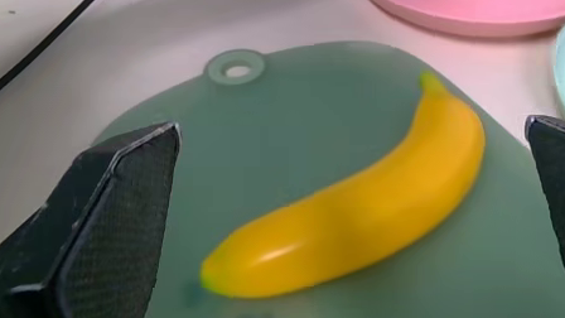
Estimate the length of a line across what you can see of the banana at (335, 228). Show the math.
Physical size: about 12.7 cm
Opposite edges: (253, 297), (474, 112)
Size in the image = sqrt((474 - 253)^2 + (297 - 112)^2) = 288 px
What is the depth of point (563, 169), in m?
0.087
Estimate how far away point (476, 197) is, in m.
0.223
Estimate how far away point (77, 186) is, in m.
0.068
